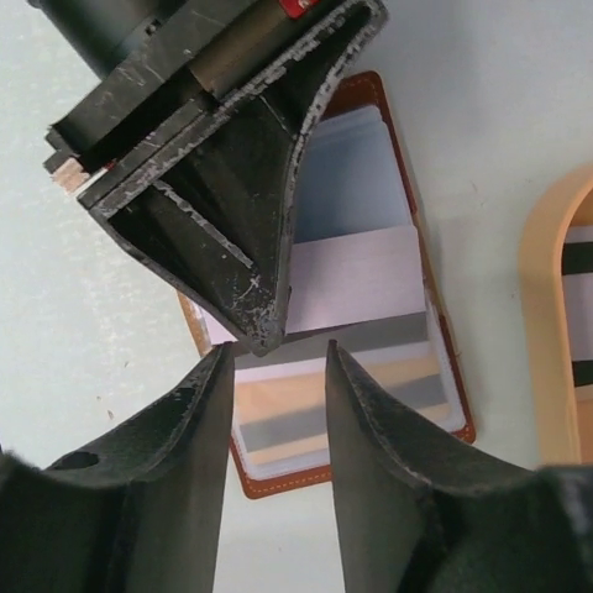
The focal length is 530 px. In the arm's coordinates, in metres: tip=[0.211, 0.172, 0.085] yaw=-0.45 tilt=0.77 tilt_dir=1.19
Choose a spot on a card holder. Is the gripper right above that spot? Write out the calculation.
Card holder: at (365, 295)
Spot straight below the gripper: (285, 329)
Error right in the image ≈ 0.030 m
Error up in the image ≈ 0.009 m
Image right, in the arm's axes = (cos(yaw), sin(yaw)) = (cos(-0.45), sin(-0.45)) = (0.900, -0.435)
Image up, in the arm's axes = (-sin(yaw), cos(yaw)) = (0.435, 0.900)
Move = error right · image right + error up · image up = 0.030 · (0.900, -0.435) + 0.009 · (0.435, 0.900) = (0.031, -0.005) m
Goal = tip + move = (0.211, 0.172) + (0.031, -0.005) = (0.242, 0.167) m
Length of the move = √(0.031² + (-0.005)²) = 0.031 m
Lined up (within 0.02 m)? 0.031 ≥ 0.02, so no
